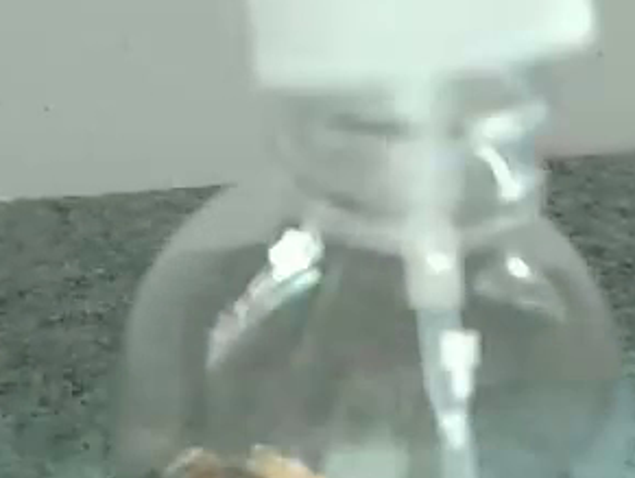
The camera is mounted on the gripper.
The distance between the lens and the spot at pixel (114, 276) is 24.0 cm.
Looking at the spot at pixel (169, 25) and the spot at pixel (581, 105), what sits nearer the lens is the spot at pixel (169, 25).
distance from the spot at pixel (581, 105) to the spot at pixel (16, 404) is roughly 19.6 cm
